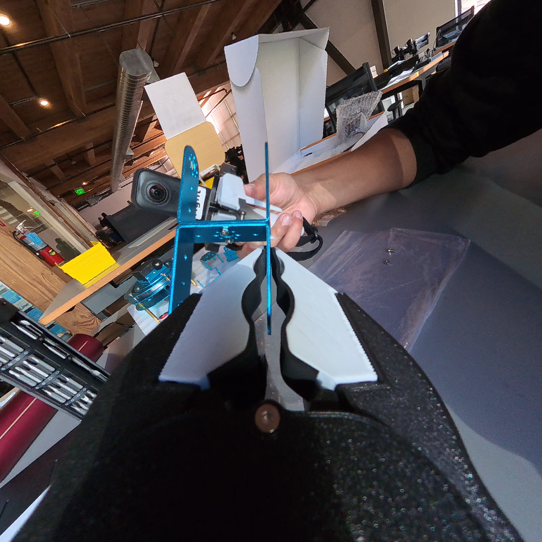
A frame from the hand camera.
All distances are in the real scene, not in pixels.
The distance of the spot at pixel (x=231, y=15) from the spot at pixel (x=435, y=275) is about 6963mm.
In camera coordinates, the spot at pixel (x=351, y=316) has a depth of 84mm.
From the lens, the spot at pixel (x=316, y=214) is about 342mm away.
